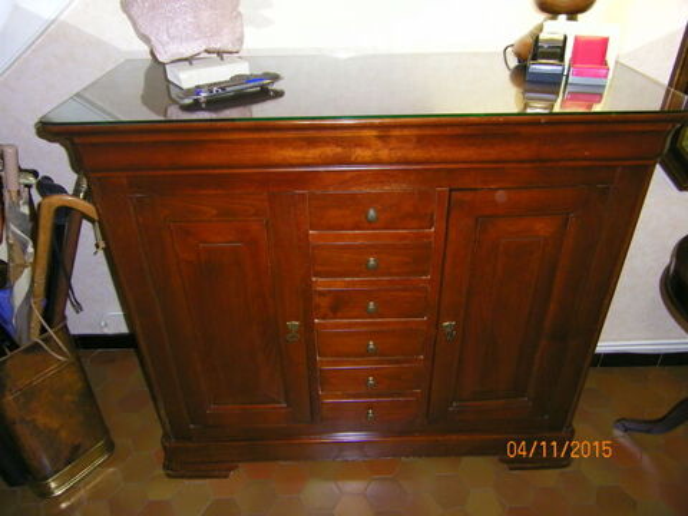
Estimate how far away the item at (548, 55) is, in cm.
122.2
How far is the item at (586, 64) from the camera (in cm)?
119.9
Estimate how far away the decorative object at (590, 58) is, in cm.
119.9
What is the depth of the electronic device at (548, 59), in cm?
122.2
